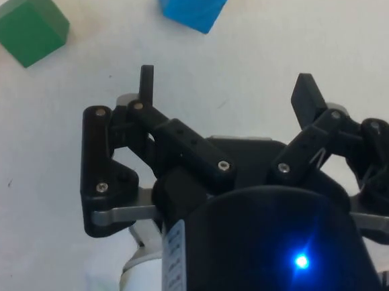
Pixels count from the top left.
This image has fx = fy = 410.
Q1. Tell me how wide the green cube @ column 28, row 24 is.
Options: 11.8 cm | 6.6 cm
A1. 6.6 cm

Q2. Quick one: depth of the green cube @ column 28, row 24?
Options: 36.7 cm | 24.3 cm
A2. 36.7 cm

